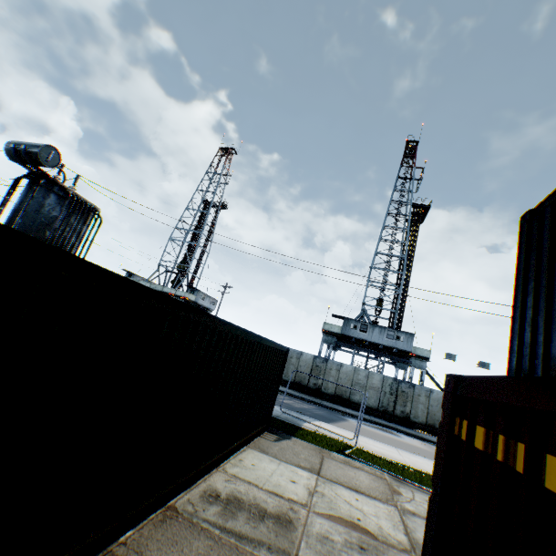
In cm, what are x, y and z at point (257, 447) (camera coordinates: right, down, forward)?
(-59, 491, 843)

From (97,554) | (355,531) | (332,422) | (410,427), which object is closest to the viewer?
(97,554)

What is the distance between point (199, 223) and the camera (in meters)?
53.5

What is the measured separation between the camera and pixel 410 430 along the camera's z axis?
2184 cm

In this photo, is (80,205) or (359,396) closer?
(80,205)

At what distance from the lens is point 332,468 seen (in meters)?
8.50

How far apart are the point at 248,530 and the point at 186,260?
167 ft

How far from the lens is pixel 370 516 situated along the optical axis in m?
6.25

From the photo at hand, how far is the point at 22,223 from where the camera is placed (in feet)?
34.7

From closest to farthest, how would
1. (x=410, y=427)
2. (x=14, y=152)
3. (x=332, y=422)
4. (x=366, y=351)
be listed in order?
(x=14, y=152) → (x=332, y=422) → (x=410, y=427) → (x=366, y=351)

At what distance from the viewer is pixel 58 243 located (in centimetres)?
1123

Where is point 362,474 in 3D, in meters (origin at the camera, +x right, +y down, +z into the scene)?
(2.55, 5.94, 8.79)

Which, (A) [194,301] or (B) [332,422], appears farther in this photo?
(A) [194,301]

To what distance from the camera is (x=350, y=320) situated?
3022cm

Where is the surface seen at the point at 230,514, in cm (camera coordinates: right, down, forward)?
(-79, 394, 486)

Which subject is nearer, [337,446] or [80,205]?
[337,446]

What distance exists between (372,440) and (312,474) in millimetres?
7962

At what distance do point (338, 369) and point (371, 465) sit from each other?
16.2 m

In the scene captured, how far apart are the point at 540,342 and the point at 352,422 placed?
57.8 ft

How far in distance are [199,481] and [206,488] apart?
235 millimetres

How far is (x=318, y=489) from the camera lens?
270 inches

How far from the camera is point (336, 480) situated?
770 centimetres

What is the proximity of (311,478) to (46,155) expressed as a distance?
529 inches
